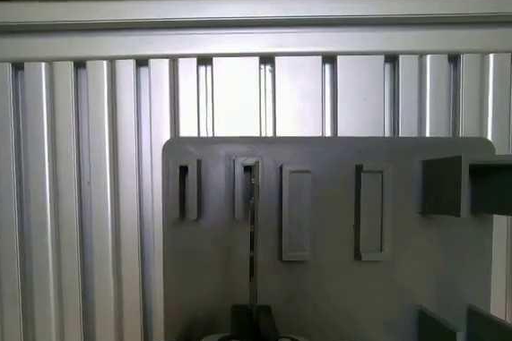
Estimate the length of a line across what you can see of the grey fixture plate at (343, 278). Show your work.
True size ≈ 20.6 cm
Edges: (164, 249), (491, 251)
Size in pixels = √((491 - 164)² + (251 - 249)²) = 327 px
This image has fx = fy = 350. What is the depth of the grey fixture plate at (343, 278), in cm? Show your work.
Distance = focal length × true size / size in pixels = 350 × 20.6 / 327 = 22.0 cm
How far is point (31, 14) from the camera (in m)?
0.222
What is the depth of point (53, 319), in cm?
23.0
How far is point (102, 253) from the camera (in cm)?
22.9
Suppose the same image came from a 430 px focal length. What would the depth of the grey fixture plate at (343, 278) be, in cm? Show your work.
Distance = focal length × true size / size in pixels = 430 × 20.6 / 327 = 27.1 cm
